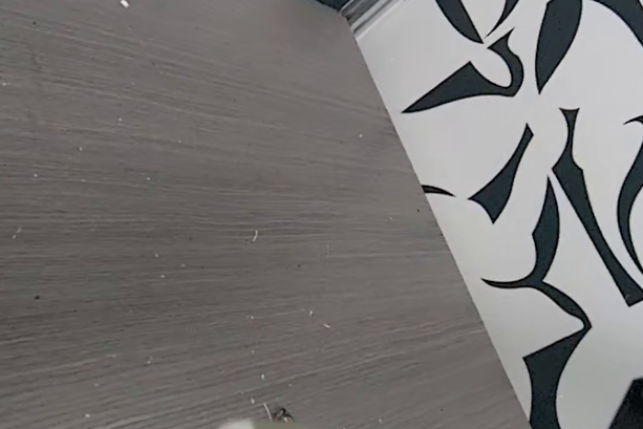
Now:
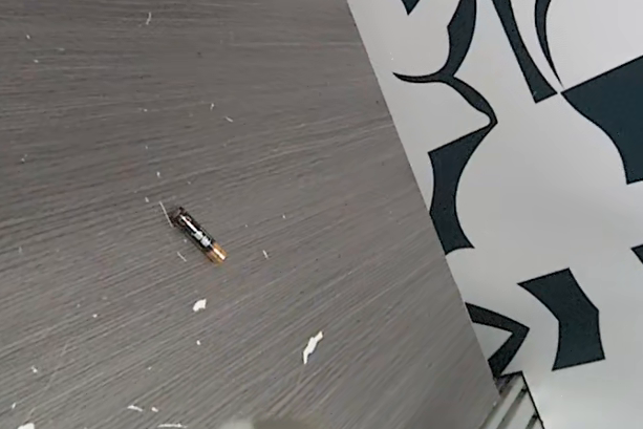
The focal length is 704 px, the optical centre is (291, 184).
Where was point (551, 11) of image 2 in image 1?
[633, 216]
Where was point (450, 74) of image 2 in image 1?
[539, 280]
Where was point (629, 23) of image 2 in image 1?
out of view
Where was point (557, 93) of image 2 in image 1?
out of view
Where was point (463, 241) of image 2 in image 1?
out of view
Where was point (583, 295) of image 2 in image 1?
out of view
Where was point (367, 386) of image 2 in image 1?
out of view
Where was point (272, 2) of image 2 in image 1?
[363, 217]
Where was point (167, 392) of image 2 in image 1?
out of view
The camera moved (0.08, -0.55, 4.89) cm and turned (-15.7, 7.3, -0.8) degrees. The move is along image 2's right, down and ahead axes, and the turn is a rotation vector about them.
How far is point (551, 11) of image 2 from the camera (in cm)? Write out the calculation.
In image 1: (633, 216)
Lens distortion: small, but non-square pixels can throw off triangulation
Depth by eye ≈ 72.4 cm
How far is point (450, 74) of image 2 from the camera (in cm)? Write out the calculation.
In image 1: (539, 280)
Lens distortion: small, but non-square pixels can throw off triangulation
Depth by eye ≈ 78.8 cm
